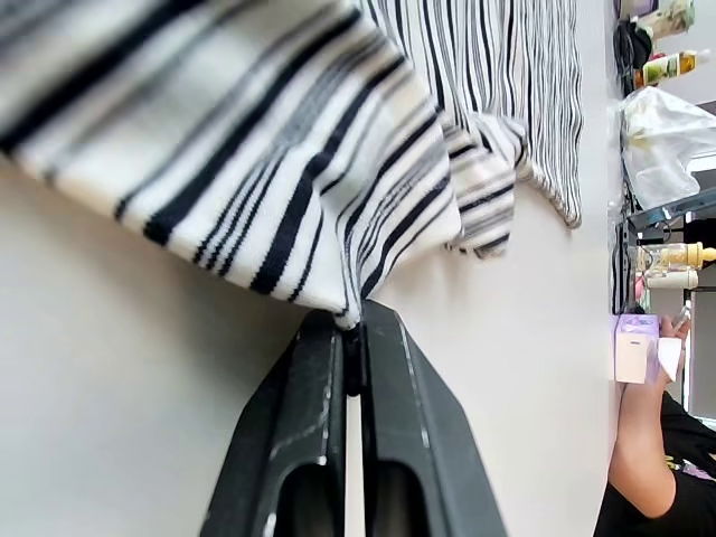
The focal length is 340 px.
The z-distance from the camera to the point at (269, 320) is 82 mm.
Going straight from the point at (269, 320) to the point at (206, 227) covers 27 mm.
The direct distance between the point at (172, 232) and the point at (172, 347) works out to 24 mm.
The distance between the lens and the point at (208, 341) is 74 mm.
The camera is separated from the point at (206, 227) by 64 mm.
